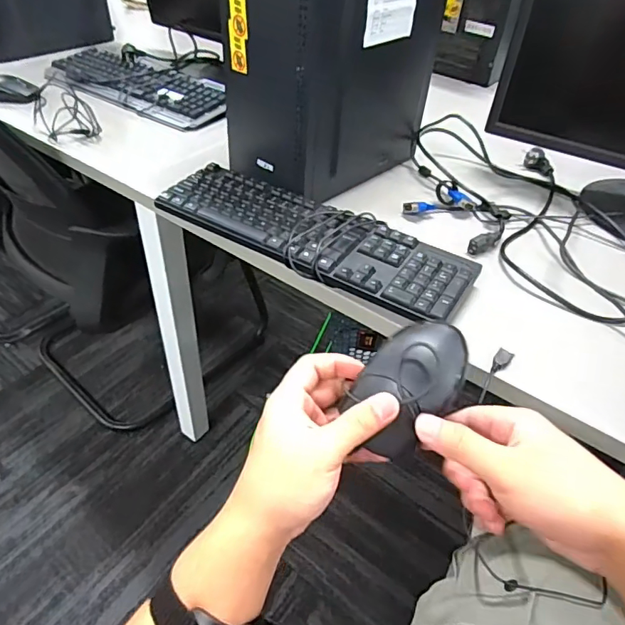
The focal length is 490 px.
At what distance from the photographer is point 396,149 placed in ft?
2.60

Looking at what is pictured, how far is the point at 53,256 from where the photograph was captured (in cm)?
99.3

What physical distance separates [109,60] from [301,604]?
121.3cm

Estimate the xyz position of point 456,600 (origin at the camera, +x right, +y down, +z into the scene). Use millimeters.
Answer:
(156, 312, 531)

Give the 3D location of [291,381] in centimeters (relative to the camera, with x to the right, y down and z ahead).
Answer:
(-1.5, 5.0, 35.3)

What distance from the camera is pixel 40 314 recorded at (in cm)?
153.6

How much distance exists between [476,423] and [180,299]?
69.7 centimetres

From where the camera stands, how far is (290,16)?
0.58 metres

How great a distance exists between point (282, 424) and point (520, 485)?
0.492 ft

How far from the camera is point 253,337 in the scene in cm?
151.5

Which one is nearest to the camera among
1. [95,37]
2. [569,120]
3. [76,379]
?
[569,120]

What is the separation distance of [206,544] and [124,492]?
3.132ft

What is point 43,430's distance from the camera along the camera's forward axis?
4.165 ft

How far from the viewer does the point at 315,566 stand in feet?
3.55

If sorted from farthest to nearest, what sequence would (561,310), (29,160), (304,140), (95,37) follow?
(95,37)
(29,160)
(304,140)
(561,310)

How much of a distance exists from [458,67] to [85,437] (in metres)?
1.29

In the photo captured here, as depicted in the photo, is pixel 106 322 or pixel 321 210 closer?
pixel 321 210

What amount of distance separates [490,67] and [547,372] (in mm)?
855

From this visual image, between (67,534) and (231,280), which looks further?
(231,280)

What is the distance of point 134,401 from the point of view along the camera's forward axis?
1.36 m

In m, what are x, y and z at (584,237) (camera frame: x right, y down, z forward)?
(0.397, -0.109, 0.714)

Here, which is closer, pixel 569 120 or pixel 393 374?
pixel 393 374

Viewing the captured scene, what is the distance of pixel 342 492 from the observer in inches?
45.89
